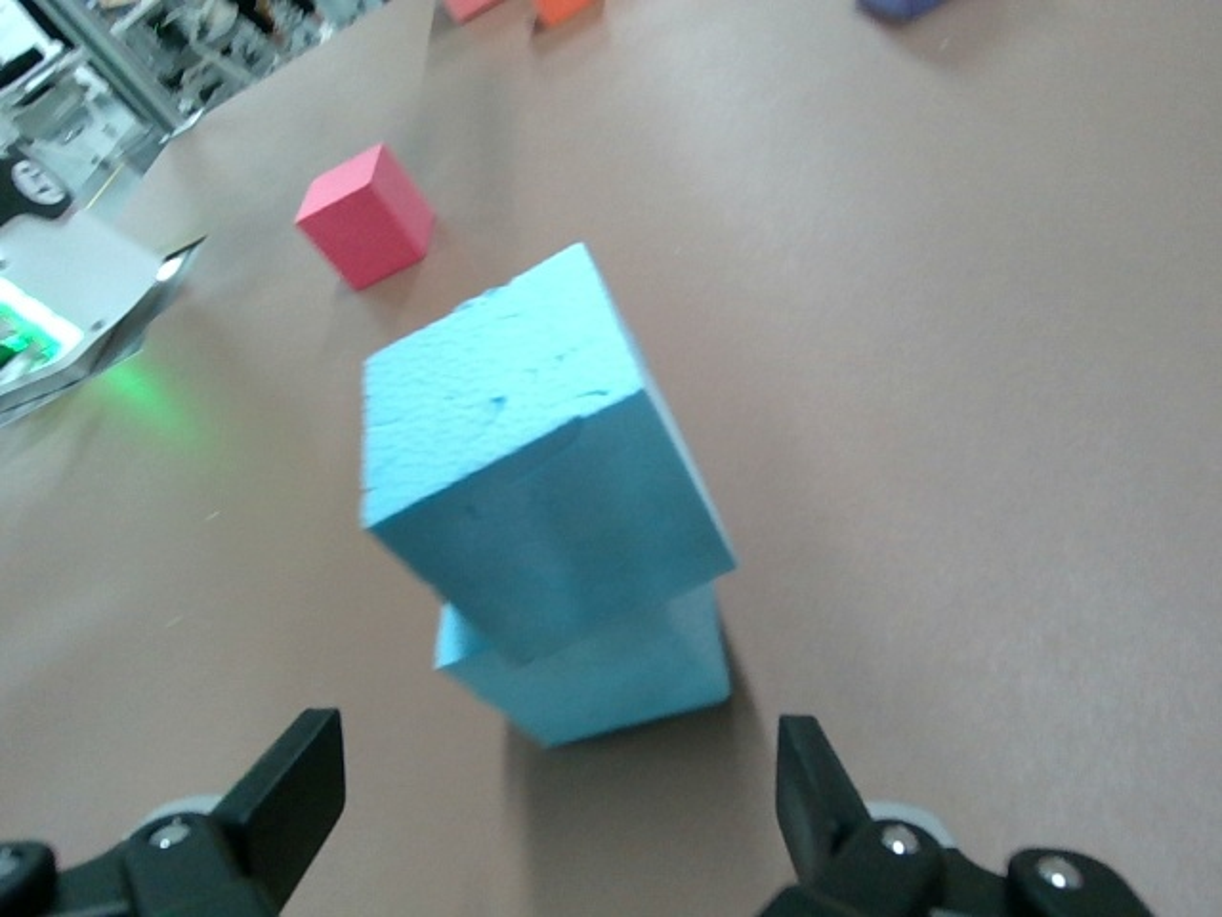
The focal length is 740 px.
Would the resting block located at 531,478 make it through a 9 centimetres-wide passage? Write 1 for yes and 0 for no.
1
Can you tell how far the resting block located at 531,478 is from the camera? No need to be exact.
In this image, the depth of the resting block located at 531,478 is roughly 0.14 metres.
